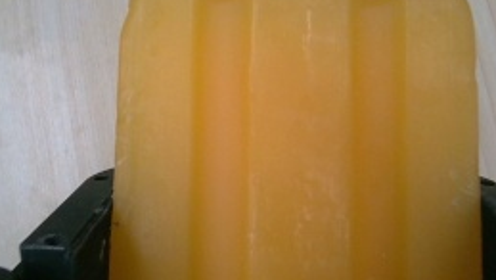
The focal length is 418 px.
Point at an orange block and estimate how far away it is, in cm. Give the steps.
Position in the image: (289, 189)
Opposite edges: (113, 184), (477, 184)
Apparent size = 477 − 113 = 364 px
True size ≈ 6.7 cm
Depth = focal length × true size / apparent size = 418 × 6.7 / 364 = 7.7 cm
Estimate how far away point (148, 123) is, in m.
0.076
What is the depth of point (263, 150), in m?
0.074
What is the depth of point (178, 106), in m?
0.076
